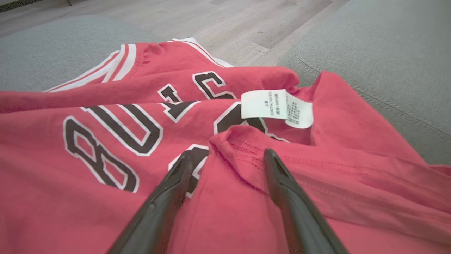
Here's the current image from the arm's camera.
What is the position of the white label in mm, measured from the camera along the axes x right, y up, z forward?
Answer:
(29, 30, 134)
